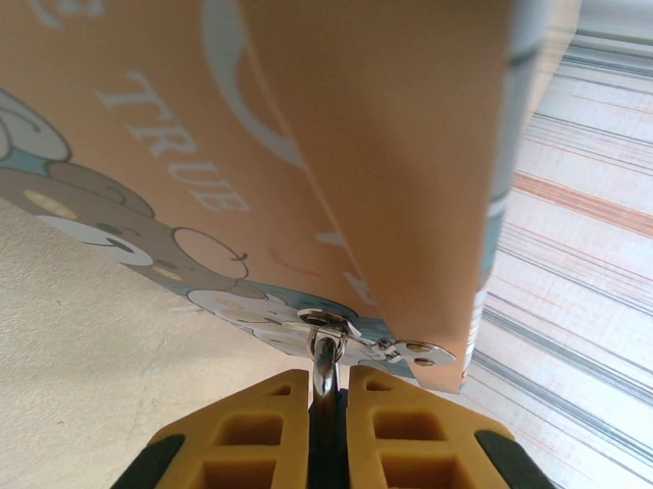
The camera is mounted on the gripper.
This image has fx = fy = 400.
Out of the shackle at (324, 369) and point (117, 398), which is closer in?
The shackle at (324, 369).
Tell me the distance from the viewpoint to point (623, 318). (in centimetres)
It's 58.2 centimetres away.
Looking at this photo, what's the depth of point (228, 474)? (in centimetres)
It's 5.9 centimetres away.
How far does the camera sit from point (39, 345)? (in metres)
Close to 0.131 metres.
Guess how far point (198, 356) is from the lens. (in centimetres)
20.2 centimetres or so.
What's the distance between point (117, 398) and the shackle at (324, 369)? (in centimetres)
I get 13.4 centimetres.
